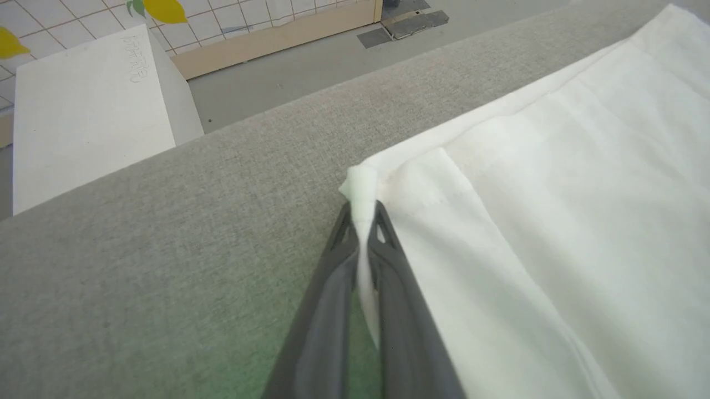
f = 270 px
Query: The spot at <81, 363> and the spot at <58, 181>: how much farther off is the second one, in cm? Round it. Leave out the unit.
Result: 26
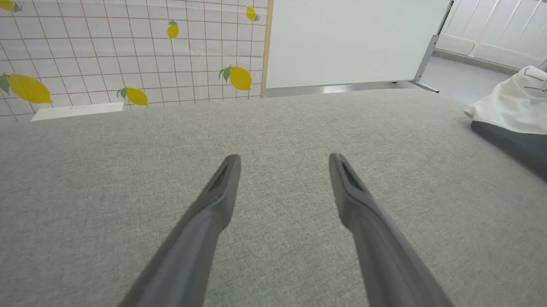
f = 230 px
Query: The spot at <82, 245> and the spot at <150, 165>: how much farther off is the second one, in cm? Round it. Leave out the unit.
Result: 6
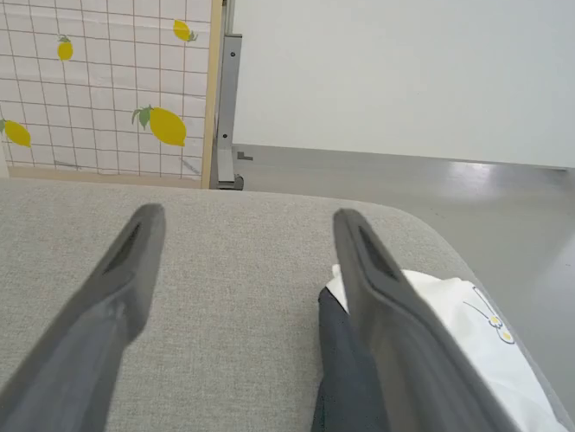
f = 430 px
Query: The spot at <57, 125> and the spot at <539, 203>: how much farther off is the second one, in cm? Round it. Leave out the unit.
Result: 44
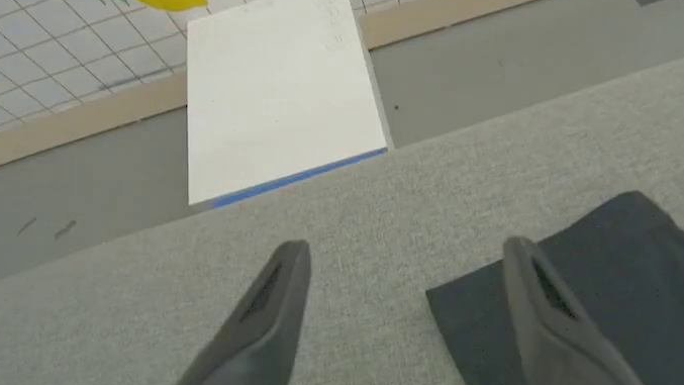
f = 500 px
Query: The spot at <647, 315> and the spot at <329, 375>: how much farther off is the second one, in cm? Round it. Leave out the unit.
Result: 3
